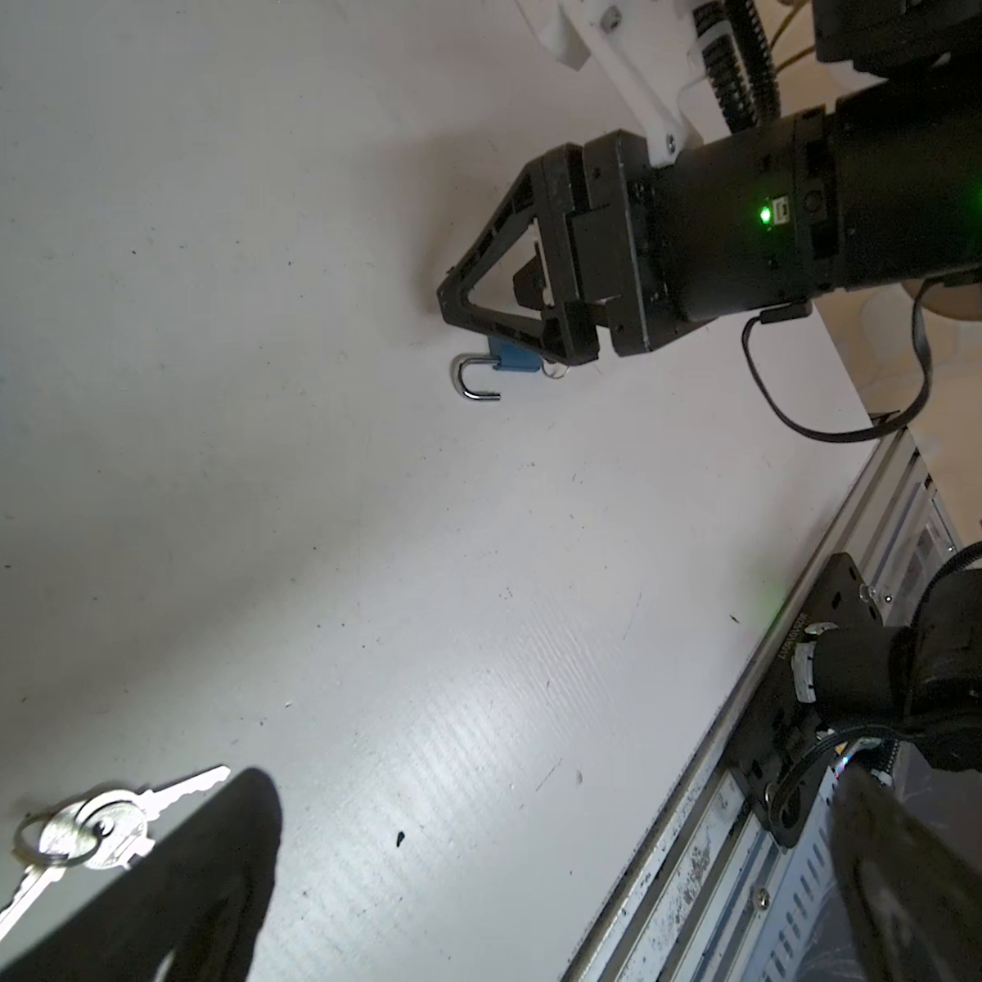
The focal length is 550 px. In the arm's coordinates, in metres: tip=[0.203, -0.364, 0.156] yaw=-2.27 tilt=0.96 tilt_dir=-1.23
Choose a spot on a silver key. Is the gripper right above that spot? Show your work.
Silver key: pixel (64, 840)
Where the gripper would land: (328, 744)
Offset right in the picture ≈ -0.071 m
Offset up in the picture ≈ -0.020 m
Picture right, in the arm's axes = (cos(yaw), sin(yaw)) = (cos(-2.27), sin(-2.27)) = (-0.644, -0.765)
Picture up, in the arm's axes = (-sin(yaw), cos(yaw)) = (0.765, -0.644)
Move = offset right × picture right + offset up × picture up = -0.071 × (-0.644, -0.765) + (-0.020) × (0.765, -0.644) = (0.030, 0.067) m
Goal = tip + move = (0.203, -0.364) + (0.030, 0.067) = (0.233, -0.297) m
Length of the move = √(0.030² + 0.067²) = 0.073 m
Lined up (within 0.02 m)? 0.073 ≥ 0.02, so no
